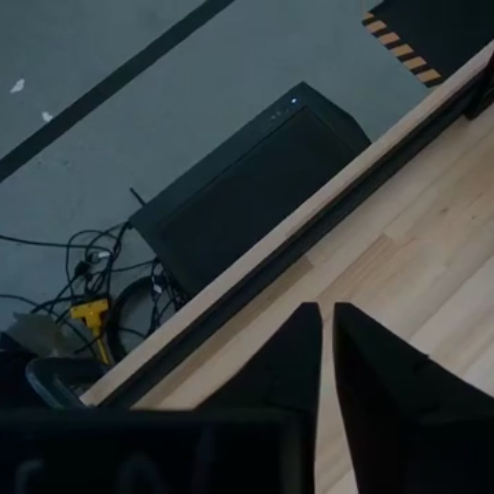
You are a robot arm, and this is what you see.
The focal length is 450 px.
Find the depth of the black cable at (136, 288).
132.3 centimeters
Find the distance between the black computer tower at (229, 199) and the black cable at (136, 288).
61.5 centimeters
